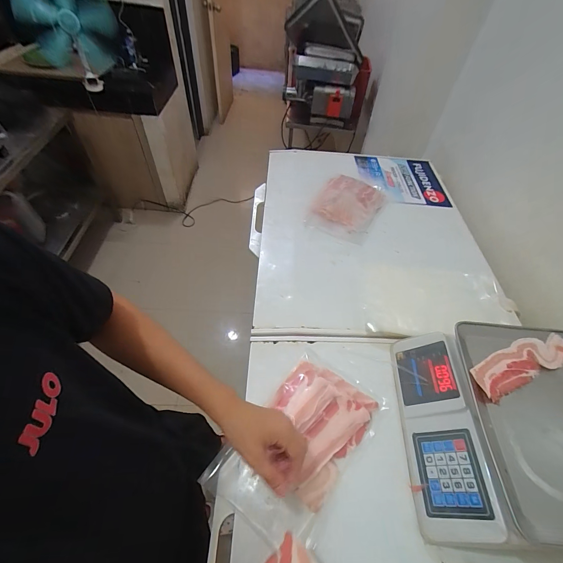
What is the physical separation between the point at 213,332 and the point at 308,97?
1.53 m

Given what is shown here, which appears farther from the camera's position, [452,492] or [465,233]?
[465,233]

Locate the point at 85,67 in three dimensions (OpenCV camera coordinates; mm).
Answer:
(-1068, -1166, 1714)

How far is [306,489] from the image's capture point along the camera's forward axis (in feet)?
1.41

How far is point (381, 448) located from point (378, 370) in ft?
0.48

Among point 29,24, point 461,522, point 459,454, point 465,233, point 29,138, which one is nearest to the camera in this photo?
point 461,522

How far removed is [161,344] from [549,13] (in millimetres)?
1527

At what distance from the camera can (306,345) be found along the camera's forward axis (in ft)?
1.99

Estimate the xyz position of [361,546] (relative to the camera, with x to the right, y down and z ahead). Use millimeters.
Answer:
(122, 399, 394)

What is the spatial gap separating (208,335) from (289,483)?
140.0cm

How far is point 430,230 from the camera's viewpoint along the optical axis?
0.84 metres

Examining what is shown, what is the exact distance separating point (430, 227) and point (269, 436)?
757 millimetres

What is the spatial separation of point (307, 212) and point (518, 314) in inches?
24.61

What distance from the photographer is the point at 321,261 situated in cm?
77.8

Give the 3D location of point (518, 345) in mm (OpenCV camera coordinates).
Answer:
(439, 119, 495)

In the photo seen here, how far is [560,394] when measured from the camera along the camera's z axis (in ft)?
1.47

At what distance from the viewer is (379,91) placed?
5.234 feet

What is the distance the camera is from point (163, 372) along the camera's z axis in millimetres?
425

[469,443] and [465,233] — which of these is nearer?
[469,443]

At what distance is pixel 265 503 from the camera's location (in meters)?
0.42

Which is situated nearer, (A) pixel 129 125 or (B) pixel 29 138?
(B) pixel 29 138

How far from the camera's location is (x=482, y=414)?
428 mm

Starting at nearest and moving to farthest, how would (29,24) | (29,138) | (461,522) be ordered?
(461,522) < (29,138) < (29,24)
